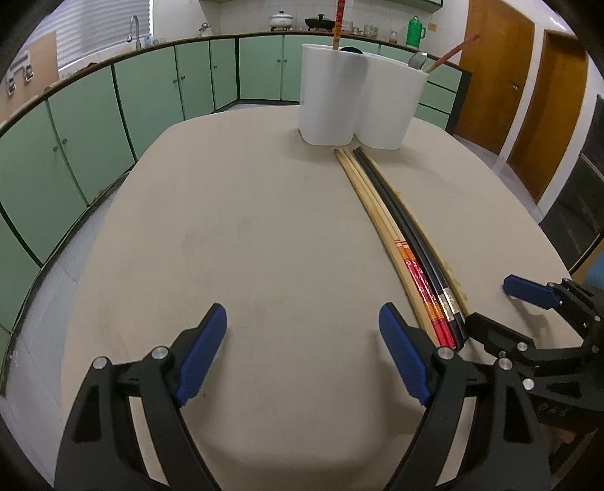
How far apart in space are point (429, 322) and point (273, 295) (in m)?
0.097

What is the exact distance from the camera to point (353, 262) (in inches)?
6.01

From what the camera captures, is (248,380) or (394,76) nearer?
(248,380)

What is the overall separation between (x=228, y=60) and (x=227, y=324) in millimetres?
2299

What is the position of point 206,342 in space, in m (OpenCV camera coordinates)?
(-0.041, 0.040, 0.087)

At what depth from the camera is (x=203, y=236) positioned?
0.527 feet

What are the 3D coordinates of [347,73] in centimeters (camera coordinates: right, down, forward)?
(4.4, -17.3, 18.1)

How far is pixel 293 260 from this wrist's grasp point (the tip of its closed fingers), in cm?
3.4

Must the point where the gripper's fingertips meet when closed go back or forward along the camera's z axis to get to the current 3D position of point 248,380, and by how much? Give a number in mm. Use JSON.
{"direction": "back", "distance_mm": 29}

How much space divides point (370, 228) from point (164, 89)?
5.286ft

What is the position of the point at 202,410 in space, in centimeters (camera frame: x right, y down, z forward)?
(-5.1, 8.2, 8.8)

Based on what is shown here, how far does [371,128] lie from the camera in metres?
0.251

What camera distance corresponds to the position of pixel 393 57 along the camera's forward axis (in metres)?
1.281

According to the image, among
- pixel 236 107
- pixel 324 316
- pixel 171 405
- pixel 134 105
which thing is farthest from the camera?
pixel 236 107

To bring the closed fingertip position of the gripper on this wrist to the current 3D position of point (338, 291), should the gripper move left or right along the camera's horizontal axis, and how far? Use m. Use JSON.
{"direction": "right", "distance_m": 0.021}

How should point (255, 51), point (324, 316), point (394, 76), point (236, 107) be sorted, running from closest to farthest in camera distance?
point (324, 316)
point (394, 76)
point (255, 51)
point (236, 107)

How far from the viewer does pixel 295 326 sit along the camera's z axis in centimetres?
12.3

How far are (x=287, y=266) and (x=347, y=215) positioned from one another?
0.067 m

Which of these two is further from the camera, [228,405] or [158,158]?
[158,158]

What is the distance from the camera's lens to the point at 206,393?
94 millimetres

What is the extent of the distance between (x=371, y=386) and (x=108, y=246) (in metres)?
0.222

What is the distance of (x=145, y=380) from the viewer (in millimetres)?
53

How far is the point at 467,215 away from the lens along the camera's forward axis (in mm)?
199

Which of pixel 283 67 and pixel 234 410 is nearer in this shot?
pixel 234 410

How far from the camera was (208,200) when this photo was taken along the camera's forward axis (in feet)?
0.612

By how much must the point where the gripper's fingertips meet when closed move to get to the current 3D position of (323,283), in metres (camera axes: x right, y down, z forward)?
(0.013, -0.013, 0.011)

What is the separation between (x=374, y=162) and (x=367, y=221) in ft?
0.328
